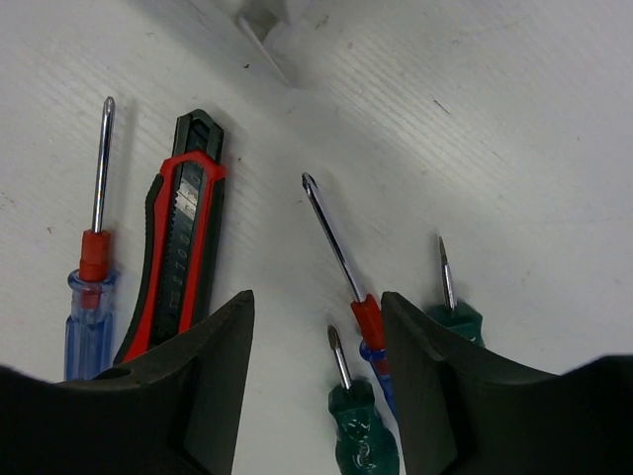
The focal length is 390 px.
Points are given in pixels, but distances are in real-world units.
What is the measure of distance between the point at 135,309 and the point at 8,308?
7.3 centimetres

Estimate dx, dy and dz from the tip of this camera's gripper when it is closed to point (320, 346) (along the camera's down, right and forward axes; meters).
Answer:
(0.033, 0.002, 0.057)

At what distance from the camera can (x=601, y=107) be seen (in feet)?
0.562

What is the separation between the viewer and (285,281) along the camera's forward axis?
0.637 ft

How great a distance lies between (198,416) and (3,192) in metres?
0.164

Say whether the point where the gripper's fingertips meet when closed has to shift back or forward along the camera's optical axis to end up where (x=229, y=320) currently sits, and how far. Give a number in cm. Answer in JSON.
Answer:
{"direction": "back", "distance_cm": 3.6}

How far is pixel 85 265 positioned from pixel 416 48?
17.5 centimetres

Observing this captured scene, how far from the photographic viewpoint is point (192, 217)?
170 millimetres

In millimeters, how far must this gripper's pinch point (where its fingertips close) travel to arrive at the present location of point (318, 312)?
53

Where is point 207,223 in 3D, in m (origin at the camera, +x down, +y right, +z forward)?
(-0.007, -0.050, 0.170)

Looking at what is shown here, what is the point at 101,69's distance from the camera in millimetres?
162

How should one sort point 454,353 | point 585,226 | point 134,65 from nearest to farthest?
point 454,353 < point 134,65 < point 585,226

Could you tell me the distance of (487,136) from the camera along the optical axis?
17.4 centimetres

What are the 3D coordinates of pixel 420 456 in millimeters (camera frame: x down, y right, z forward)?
(54, 25, 96)

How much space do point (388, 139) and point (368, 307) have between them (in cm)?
7.8

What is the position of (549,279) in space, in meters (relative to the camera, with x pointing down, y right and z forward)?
(0.020, 0.116, 0.196)

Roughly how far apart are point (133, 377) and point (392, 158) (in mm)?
140

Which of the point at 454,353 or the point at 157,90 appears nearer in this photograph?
the point at 454,353

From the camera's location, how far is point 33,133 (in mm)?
170

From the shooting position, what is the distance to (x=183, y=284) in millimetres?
179

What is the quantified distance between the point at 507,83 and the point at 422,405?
5.63 inches

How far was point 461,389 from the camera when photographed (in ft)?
0.221

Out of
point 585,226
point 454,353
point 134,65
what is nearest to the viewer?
point 454,353

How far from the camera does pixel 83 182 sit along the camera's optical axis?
17.7 cm

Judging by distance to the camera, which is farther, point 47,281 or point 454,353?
point 47,281

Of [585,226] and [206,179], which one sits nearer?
[206,179]

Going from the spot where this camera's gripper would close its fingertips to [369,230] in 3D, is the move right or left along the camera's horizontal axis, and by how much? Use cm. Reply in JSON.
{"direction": "right", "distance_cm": 2.5}
